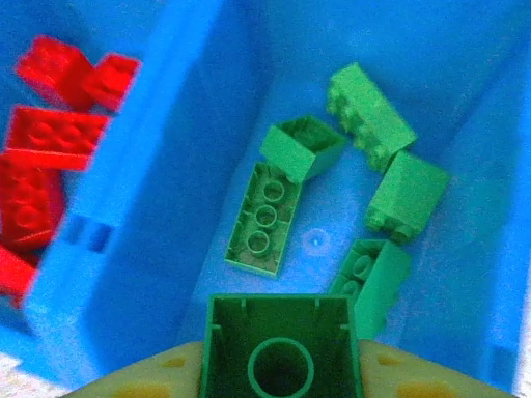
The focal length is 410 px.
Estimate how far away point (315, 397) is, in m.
0.101
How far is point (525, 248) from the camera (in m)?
0.136
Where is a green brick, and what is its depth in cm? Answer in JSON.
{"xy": [264, 396], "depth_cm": 8.0}
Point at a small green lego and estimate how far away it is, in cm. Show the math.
Pixel: (382, 132)
Endpoints: (348, 131), (386, 100)
Size in pixels = √((386 - 348)² + (131 - 100)²) = 49 px
Physical size ≈ 3.0 cm
Distance = focal length · physical size / size in pixels = 410 · 3.0 / 49 = 25.1 cm
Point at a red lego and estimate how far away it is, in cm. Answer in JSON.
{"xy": [54, 66], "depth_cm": 25.5}
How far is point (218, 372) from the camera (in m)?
0.096
